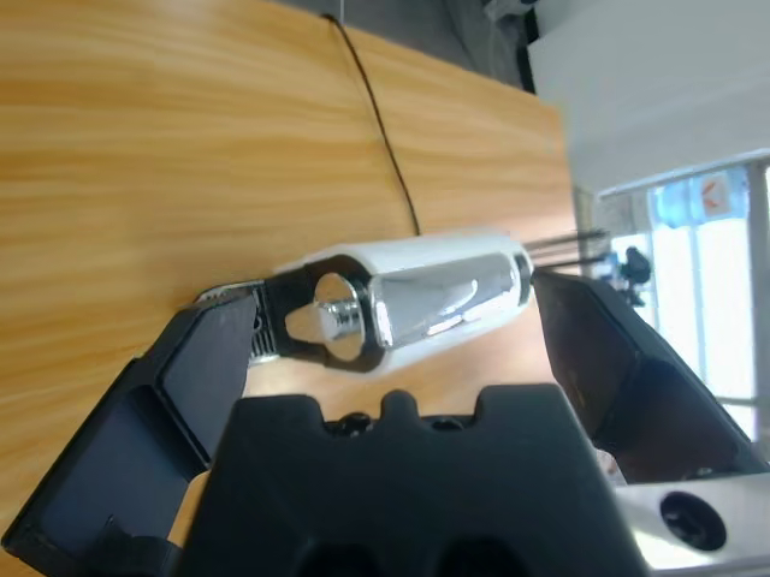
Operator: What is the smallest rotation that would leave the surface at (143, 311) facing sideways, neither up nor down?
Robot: 90 deg
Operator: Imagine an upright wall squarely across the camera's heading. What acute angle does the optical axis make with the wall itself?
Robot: 40 deg
